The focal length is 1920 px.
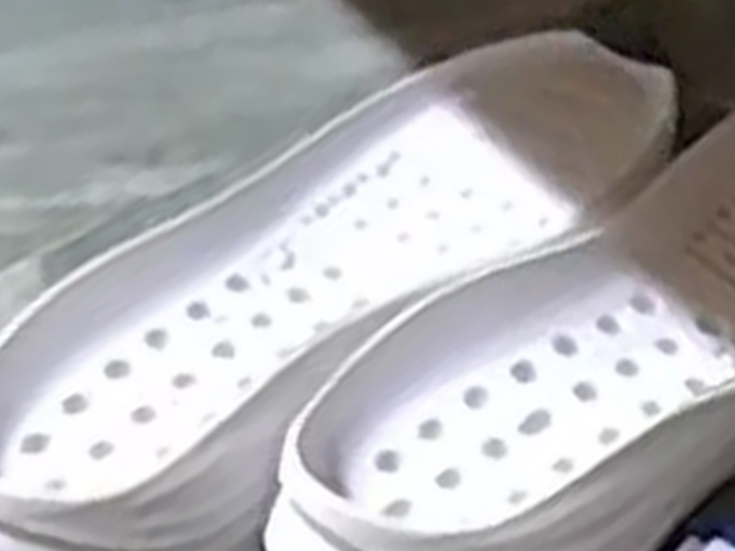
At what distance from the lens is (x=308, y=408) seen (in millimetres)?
503

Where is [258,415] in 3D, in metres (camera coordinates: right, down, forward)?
(-0.027, 0.036, 0.502)

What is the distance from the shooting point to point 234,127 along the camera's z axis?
683 mm

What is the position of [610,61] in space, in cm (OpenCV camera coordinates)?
(7.8, -6.9, 61.4)

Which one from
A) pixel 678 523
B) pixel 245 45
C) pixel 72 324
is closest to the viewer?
pixel 678 523

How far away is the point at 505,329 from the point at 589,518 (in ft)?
0.256

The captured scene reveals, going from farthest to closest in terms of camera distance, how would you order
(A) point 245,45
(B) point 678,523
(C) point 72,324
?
1. (A) point 245,45
2. (C) point 72,324
3. (B) point 678,523

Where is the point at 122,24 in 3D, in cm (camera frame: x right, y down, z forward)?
(-9.2, -9.5, 73.7)

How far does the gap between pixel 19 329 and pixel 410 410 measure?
114 mm

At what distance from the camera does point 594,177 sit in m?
0.581

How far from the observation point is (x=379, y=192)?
2.016 ft

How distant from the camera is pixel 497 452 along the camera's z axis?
507 millimetres

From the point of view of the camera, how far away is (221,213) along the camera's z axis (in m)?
0.599

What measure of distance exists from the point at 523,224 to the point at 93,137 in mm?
174

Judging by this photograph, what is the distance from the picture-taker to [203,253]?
0.581m

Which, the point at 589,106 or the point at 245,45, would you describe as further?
the point at 245,45

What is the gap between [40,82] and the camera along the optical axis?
728mm

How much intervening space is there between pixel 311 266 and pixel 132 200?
0.096 m

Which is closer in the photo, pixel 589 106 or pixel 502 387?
pixel 502 387

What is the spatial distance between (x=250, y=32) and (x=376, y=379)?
235 mm

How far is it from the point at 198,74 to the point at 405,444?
0.770 feet

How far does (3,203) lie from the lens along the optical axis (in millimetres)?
669
